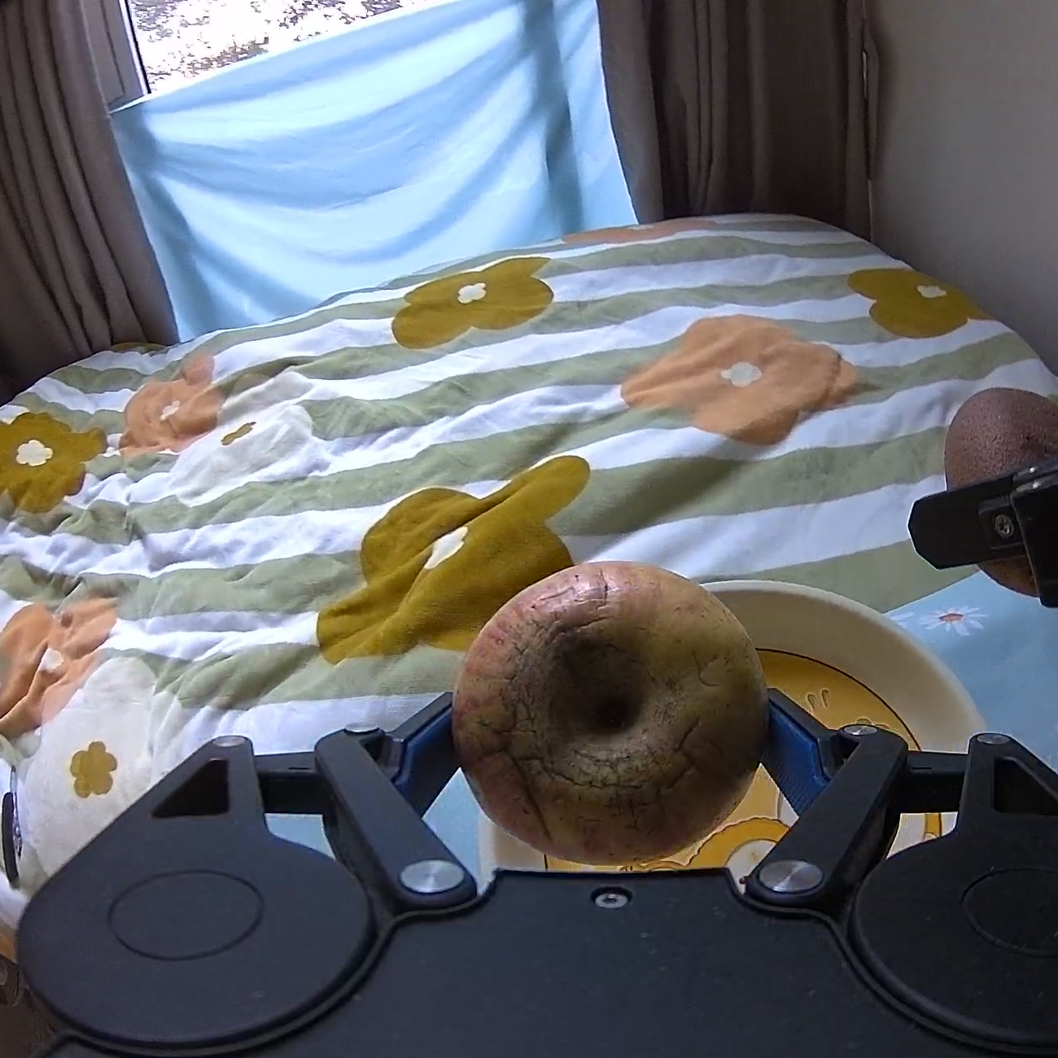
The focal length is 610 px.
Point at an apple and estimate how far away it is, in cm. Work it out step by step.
Pixel: (614, 714)
Edges: (452, 713), (767, 713)
Span in pixels = 767 - 452 = 315 px
Physical span ~ 6.3 cm
Depth = focal length * physical span / span in pixels = 610 * 6.3 / 315 = 12.2 cm
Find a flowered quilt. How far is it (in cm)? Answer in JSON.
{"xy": [265, 534], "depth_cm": 63.8}
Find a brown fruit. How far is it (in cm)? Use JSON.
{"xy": [1003, 431], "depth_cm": 12.4}
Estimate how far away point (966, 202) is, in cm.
83.3
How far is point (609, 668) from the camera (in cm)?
11.5
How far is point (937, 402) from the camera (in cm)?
63.1
